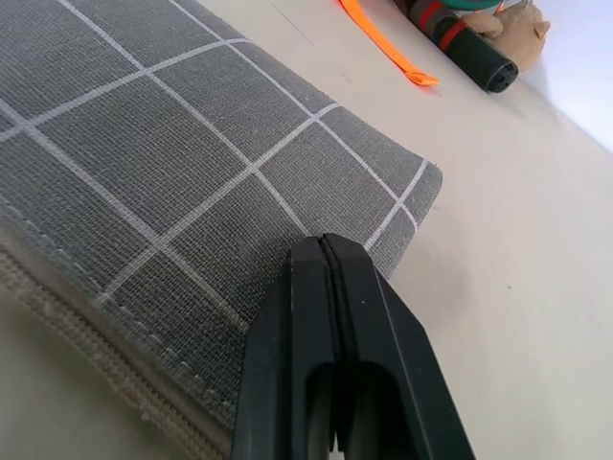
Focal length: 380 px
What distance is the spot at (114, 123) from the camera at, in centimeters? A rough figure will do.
Roughly 9 cm from the viewpoint.

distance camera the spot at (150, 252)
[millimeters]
Approximately 81 mm.

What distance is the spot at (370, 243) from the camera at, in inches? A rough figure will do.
Estimated at 5 in.

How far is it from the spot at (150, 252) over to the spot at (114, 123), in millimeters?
Looks like 37 mm.

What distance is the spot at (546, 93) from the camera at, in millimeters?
The depth is 507 mm.

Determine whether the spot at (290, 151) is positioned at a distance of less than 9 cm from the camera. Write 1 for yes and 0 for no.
0

